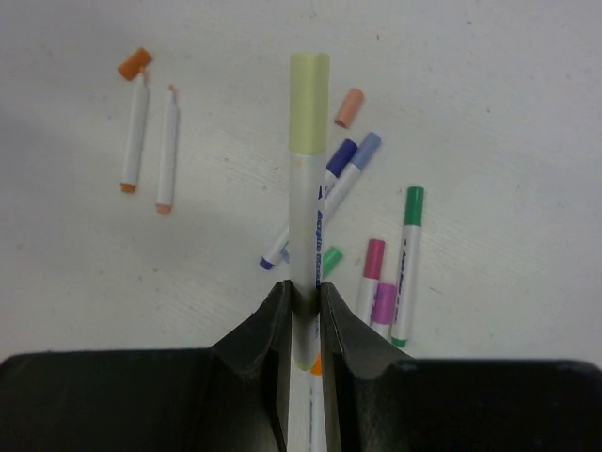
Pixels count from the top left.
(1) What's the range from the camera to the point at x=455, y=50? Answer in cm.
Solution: I'd say 29.7 centimeters.
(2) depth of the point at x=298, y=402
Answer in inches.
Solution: The point at x=298, y=402 sits about 11.5 inches away.
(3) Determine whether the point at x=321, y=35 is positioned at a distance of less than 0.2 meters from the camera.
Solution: no
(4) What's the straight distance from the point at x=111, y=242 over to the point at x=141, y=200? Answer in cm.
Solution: Approximately 4.6 centimeters.
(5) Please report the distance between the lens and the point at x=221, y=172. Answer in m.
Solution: 0.313 meters.
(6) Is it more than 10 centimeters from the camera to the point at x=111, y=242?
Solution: yes
